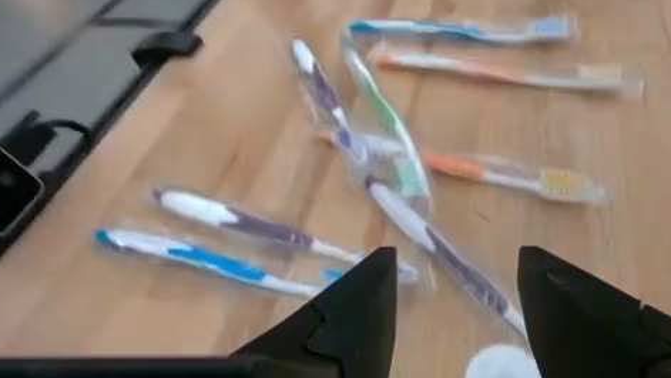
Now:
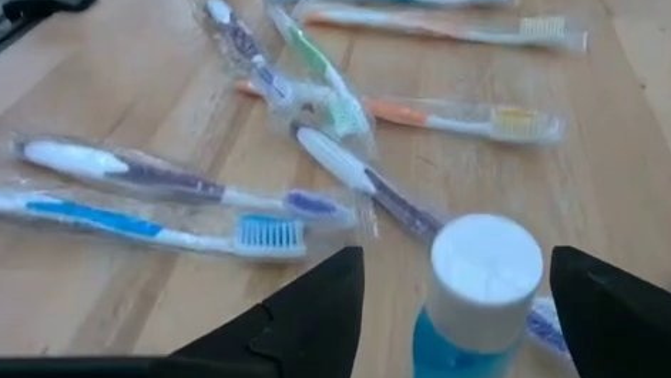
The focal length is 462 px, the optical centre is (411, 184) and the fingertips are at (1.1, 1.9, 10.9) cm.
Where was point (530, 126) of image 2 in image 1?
[578, 183]
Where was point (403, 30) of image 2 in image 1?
[466, 75]
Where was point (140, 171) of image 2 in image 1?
[246, 223]
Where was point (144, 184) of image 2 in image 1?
[250, 234]
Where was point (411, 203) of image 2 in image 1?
[464, 262]
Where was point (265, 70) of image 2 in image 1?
[344, 130]
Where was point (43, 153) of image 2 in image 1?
[174, 203]
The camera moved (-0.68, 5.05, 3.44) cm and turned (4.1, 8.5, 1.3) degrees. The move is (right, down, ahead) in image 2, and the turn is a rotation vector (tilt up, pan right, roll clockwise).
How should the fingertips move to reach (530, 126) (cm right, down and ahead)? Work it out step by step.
Match in image 1: (578, 183)
Lens distortion: small
Without the rotation = (578, 183) rotated by (-4.1, -8.5, -1.3) degrees = (504, 213)
Disparity in y = 213 - 126 = 87 px
Pixels from centre = 213 - 184 = 29 px
Depth = (focal length * move down - pixels from centre * move ahead) / disparity = (462 * 5.05 - 29 * 3.44) / 87 = (2333.1 - 99.76) / 87 = 2233.34 / 87 = 25.7 cm
Right of the camera = (x - centre x) * depth / focal length = (530 - 411) * 25.7 / 462 = 6.6 cm
Down from the camera = (y - centre y) * depth / focal length = (126 - 184) * 25.7 / 462 = -3.2 cm
Offset = (right, down, depth) - fingertips = (6.6, -3.2, 25.7) - (1.1, 1.9, 10.9) = (5.5, -5.1, 14.8) cm
If I closed now, would that point be between the fingertips? no
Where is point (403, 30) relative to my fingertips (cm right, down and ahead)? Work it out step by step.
Match in image 1: (466, 75)
Lens distortion: small
Without the rotation = (466, 75) rotated by (-4.1, -8.5, -1.3) degrees = (395, 110)
Disparity in y = 110 - 30 = 80 px
Pixels from centre = 110 - 184 = -74 px
Depth = (focal length * move down - pixels from centre * move ahead) / disparity = (462 * 5.05 - (-74) * 3.44) / 80 = (2333.1 - (-254.56)) / 80 = 2587.66 / 80 = 32.3 cm
Right of the camera = (x - centre x) * depth / focal length = (403 - 411) * 32.3 / 462 = -0.6 cm
Down from the camera = (y - centre y) * depth / focal length = (30 - 184) * 32.3 / 462 = -10.8 cm
Offset = (right, down, depth) - fingertips = (-0.6, -10.8, 32.3) - (1.1, 1.9, 10.9) = (-1.7, -12.7, 21.4) cm
If I closed now, would that point be between the fingertips? no
